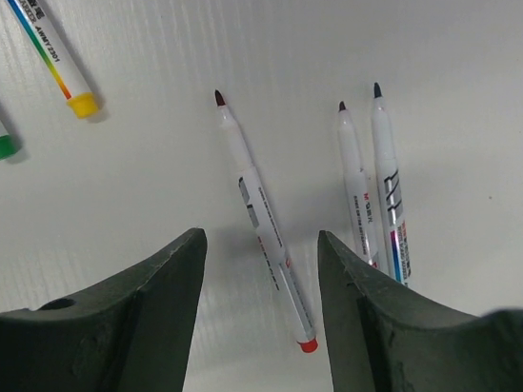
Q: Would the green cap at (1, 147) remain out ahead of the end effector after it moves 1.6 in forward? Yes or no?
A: no
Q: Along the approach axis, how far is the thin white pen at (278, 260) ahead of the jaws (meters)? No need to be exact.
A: around 0.01 m
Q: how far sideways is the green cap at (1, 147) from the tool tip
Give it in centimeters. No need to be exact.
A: left 11 cm
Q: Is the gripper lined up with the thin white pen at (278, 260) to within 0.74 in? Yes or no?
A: no
